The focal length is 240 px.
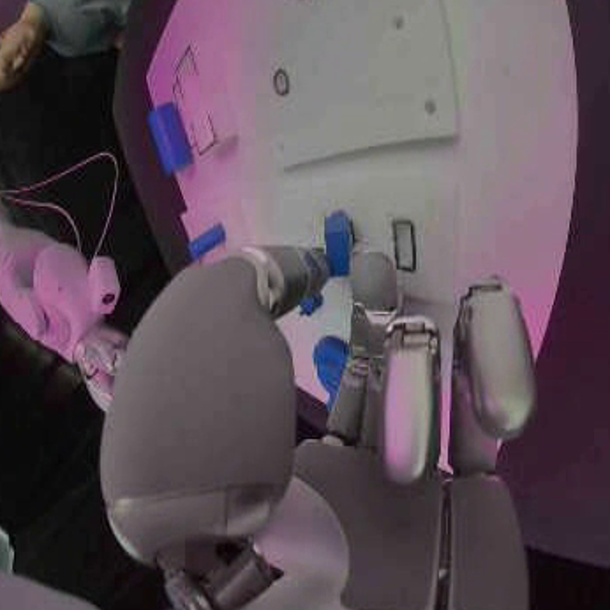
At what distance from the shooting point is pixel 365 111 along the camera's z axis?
0.308 ft

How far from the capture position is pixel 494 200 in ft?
0.258

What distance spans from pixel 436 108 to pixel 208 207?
23.3 centimetres

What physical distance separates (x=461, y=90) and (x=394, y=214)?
0.057 meters

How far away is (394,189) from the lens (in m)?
0.105

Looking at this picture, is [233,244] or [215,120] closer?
[215,120]

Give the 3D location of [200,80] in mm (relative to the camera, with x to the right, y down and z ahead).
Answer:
(-81, -136, 140)

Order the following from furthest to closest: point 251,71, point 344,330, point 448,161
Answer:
point 344,330 → point 251,71 → point 448,161

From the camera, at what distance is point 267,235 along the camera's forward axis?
196mm

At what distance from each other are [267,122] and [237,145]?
0.154ft

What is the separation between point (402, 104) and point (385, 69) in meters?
0.015

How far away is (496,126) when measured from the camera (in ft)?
0.214

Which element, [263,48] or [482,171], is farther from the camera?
[263,48]

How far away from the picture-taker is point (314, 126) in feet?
0.377

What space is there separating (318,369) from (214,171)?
0.183 meters

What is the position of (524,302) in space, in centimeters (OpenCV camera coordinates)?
(11.0, -0.1, 8.9)

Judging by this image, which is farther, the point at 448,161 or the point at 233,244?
the point at 233,244

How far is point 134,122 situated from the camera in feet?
1.052

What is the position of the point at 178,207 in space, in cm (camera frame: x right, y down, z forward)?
(-19.2, -11.8, 32.2)

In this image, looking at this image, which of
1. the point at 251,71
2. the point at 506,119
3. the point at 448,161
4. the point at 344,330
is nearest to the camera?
the point at 506,119

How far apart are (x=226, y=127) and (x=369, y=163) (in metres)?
0.116

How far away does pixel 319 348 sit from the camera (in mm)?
214

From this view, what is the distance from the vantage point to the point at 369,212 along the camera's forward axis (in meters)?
0.120
